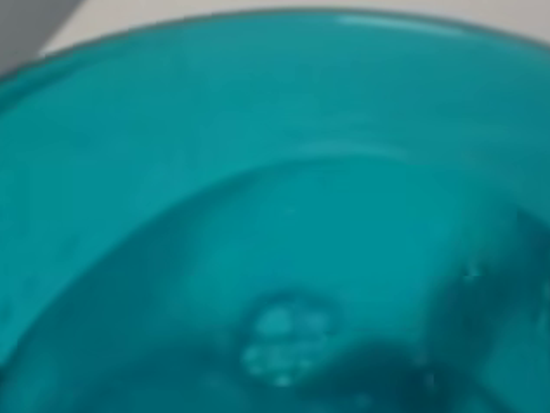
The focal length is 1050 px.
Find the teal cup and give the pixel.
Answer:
(275, 294)

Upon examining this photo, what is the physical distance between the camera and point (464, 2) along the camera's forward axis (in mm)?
375

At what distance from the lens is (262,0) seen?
389mm

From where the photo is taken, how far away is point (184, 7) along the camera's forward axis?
394mm

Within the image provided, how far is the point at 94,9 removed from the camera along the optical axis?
1.324 feet
